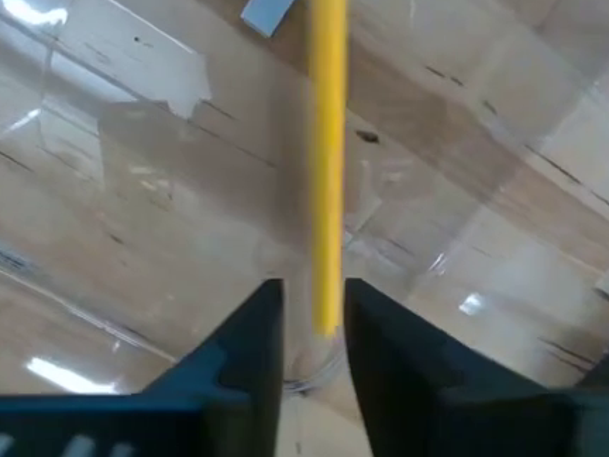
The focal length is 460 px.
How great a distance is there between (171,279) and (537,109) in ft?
0.404

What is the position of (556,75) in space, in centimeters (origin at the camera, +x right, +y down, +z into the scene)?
(7.2, -4.4, 13.4)

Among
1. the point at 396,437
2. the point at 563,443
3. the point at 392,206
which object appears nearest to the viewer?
the point at 563,443

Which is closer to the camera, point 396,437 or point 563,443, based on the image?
point 563,443

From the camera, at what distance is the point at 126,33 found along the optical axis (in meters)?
0.118

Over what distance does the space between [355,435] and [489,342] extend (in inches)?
2.42

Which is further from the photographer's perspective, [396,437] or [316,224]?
[316,224]

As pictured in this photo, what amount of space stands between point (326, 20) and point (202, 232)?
71mm

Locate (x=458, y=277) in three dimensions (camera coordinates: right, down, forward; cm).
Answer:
(5.1, 1.6, 15.7)

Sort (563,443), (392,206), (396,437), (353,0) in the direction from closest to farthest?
(563,443), (396,437), (353,0), (392,206)

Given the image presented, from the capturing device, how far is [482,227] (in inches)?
5.93

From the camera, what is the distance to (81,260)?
0.141 meters

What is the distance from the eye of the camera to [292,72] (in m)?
0.126

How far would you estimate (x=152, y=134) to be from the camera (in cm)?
12.9

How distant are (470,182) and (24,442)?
13.5 cm

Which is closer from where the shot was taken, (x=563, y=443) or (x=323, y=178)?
(x=563, y=443)

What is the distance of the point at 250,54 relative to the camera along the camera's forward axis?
0.123 metres

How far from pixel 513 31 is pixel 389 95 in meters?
0.037

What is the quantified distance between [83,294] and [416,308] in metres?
0.111

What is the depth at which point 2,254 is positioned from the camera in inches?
5.40

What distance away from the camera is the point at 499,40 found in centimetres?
12.9

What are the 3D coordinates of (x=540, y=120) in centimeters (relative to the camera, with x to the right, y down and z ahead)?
(7.0, -3.2, 13.9)

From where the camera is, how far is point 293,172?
0.137 m
